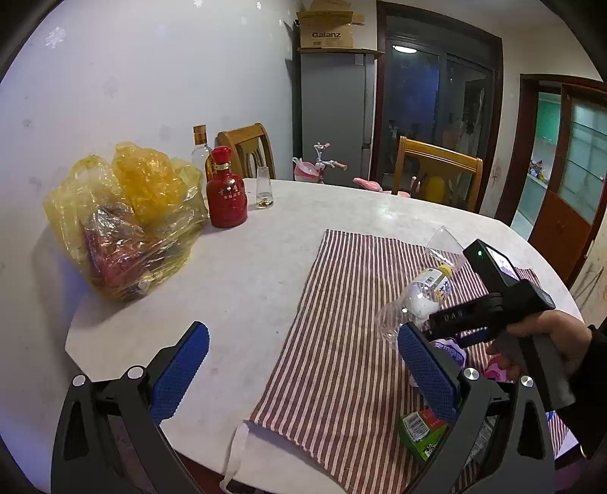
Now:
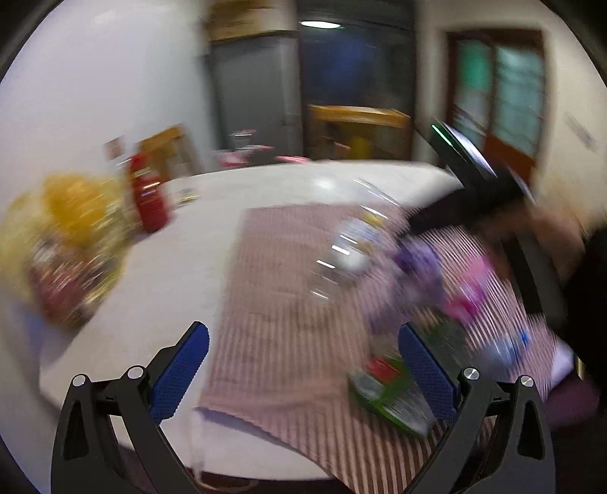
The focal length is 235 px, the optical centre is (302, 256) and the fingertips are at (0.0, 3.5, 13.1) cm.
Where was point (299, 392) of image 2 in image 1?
[350, 426]
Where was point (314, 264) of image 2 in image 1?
[386, 302]
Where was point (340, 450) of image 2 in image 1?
[372, 485]
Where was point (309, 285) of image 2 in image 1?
[379, 323]
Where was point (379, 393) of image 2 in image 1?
[423, 439]
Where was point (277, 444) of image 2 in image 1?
[317, 469]
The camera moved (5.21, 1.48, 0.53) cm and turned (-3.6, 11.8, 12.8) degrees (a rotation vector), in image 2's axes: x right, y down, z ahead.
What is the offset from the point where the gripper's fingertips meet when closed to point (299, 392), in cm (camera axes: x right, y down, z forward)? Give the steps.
In image 1: (350, 426)
Lens distortion: too large to triangulate
Estimated depth: about 22.3 cm
Right of the camera: about -0.3 cm
Down from the camera: about 14.7 cm
Offset = (right, down, depth) - fingertips = (-0.3, 14.7, 22.3) - (0.0, 3.5, 13.1) = (-0.3, 11.2, 9.2) cm
If I closed now, would that point be between the fingertips? no
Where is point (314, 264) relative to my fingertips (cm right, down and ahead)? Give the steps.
In image 1: (386, 302)
Lens distortion: too large to triangulate
Estimated depth: about 37.9 cm
Right of the camera: about 2.1 cm
Down from the camera: about 1.2 cm
Offset = (right, down, depth) - fingertips = (2.1, 1.2, 37.9) - (0.0, 3.5, 13.1) = (2.1, -2.3, 24.8) cm
If I closed now, would that point be between the fingertips? no
